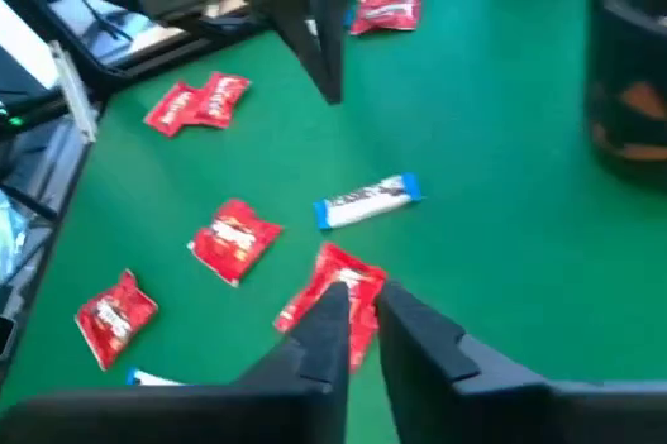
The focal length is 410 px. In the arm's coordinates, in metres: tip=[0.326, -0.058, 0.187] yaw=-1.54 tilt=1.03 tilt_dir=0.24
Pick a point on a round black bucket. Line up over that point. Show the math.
Round black bucket: pixel (656, 63)
Spot straight below the gripper: (447, 429)
Offset right in the image ≈ 0.142 m
Offset up in the image ≈ 0.142 m
Image right, in the arm's axes = (cos(yaw), sin(yaw)) = (cos(-1.54), sin(-1.54)) = (0.031, -1.000)
Image up, in the arm's axes = (-sin(yaw), cos(yaw)) = (1.000, 0.031)
Move = offset right × image right + offset up × image up = 0.142 × (0.031, -1.000) + 0.142 × (1.000, 0.031) = (0.146, -0.138) m
Goal = tip + move = (0.326, -0.058) + (0.146, -0.138) = (0.472, -0.196) m
Length of the move = √(0.146² + (-0.138)²) = 0.201 m
Lined up before moving (within 0.02 m)? 0.201 ≥ 0.02, so no
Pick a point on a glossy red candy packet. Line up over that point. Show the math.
Glossy red candy packet: pixel (113, 315)
Spot straight below the gripper: (447, 429)
Offset right in the image ≈ -0.293 m
Offset up in the image ≈ 0.115 m
Image right, in the arm's axes = (cos(yaw), sin(yaw)) = (cos(-1.54), sin(-1.54)) = (0.031, -1.000)
Image up, in the arm's axes = (-sin(yaw), cos(yaw)) = (1.000, 0.031)
Move = offset right × image right + offset up × image up = -0.293 × (0.031, -1.000) + 0.115 × (1.000, 0.031) = (0.106, 0.297) m
Goal = tip + move = (0.326, -0.058) + (0.106, 0.297) = (0.432, 0.239) m
Length of the move = √(0.106² + 0.297²) = 0.315 m
Lined up before moving (within 0.02 m)? 0.315 ≥ 0.02, so no
